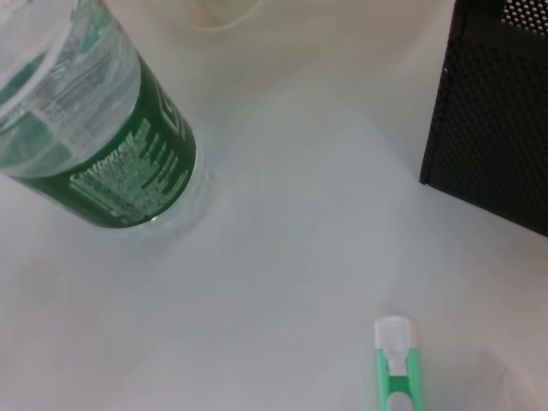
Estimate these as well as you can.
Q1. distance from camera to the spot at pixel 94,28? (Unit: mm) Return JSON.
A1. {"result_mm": 143}

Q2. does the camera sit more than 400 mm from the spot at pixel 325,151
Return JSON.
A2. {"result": false}

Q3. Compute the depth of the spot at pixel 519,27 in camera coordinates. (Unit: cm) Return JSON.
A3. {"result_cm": 11.5}

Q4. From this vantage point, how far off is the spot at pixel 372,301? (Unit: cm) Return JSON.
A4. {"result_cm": 20.8}

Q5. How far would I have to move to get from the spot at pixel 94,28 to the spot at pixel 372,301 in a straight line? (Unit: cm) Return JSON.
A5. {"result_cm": 13.9}

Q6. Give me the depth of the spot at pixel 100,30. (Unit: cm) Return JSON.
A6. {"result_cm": 14.5}

